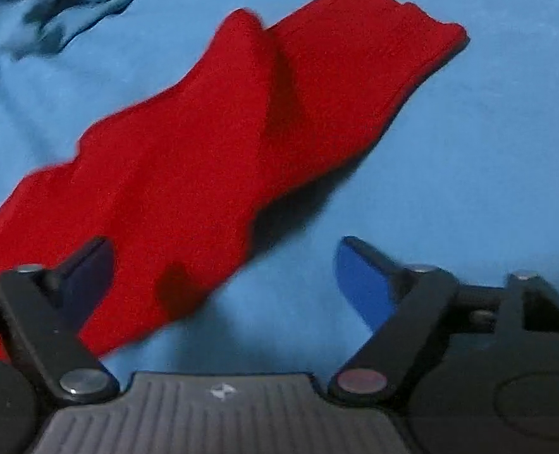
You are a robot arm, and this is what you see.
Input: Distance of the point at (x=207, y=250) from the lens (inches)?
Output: 7.1 inches.
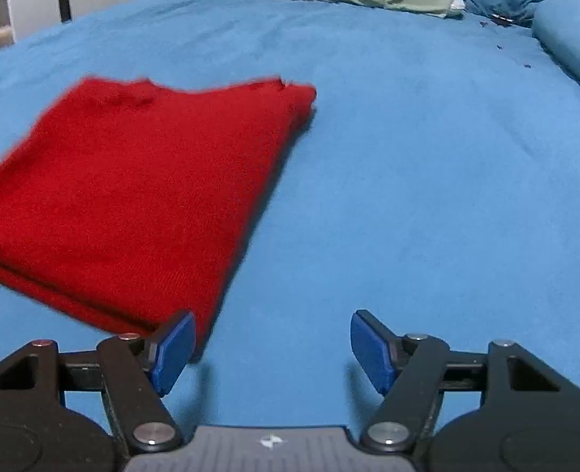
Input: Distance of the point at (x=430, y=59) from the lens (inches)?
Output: 23.8 inches.
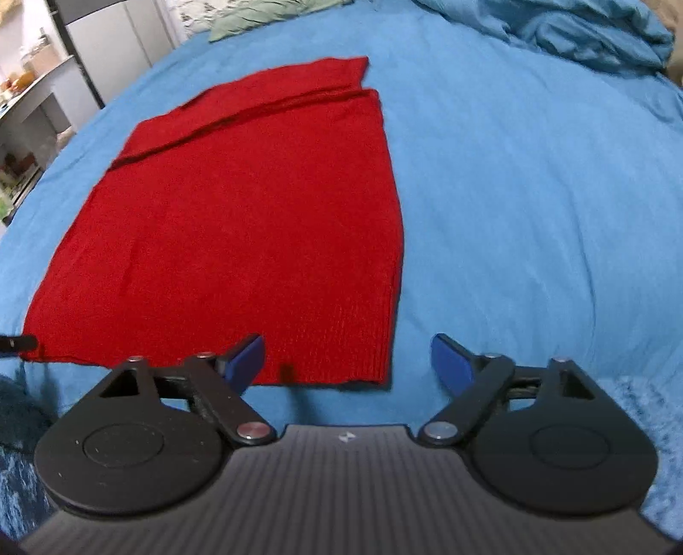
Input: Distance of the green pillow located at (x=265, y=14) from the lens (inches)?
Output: 38.5 inches.
